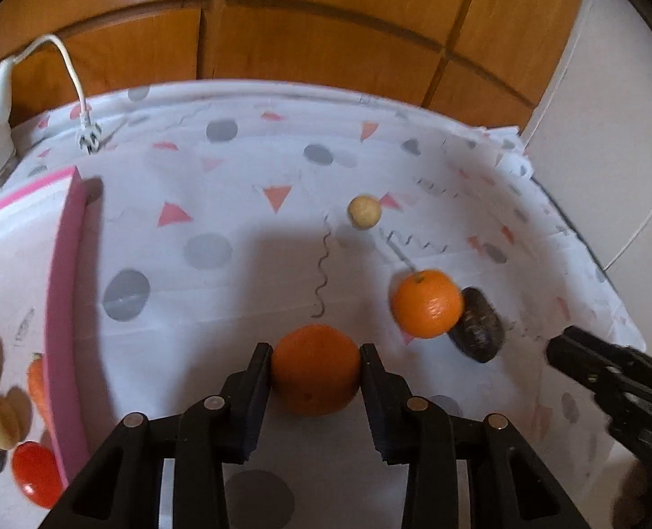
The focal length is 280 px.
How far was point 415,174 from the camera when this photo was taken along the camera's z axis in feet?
0.988

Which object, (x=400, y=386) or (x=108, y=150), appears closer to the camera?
(x=400, y=386)

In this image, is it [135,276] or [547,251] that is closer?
[135,276]

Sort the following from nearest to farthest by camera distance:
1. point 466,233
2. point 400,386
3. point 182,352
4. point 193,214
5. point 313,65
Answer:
point 400,386 < point 182,352 < point 193,214 < point 466,233 < point 313,65

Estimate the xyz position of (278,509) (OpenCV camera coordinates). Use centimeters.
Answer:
(-1.8, 10.1, 8.0)

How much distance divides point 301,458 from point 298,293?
89 mm

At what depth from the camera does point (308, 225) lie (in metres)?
0.196

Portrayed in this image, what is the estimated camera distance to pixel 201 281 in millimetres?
142

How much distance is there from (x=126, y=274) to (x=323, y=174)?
18.6 centimetres

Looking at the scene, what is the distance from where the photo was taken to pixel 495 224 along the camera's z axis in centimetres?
28.8

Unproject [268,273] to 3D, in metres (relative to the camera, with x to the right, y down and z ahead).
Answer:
(-0.034, 0.005, 0.159)

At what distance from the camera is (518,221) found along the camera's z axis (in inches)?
12.62

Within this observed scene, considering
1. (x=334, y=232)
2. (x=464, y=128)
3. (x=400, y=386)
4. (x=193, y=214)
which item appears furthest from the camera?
(x=464, y=128)

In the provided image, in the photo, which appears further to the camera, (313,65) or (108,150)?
(313,65)

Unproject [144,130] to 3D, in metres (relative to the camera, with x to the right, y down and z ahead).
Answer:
(-0.201, -0.154, 0.234)

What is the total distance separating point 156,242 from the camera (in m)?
0.148

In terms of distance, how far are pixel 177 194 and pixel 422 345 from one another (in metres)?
0.196

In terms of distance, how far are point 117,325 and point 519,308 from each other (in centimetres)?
29.8

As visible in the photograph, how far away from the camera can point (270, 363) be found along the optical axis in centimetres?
10.3

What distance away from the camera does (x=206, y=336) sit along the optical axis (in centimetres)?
12.3

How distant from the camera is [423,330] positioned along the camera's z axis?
14.1 centimetres

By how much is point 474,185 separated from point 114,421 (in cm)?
43.8
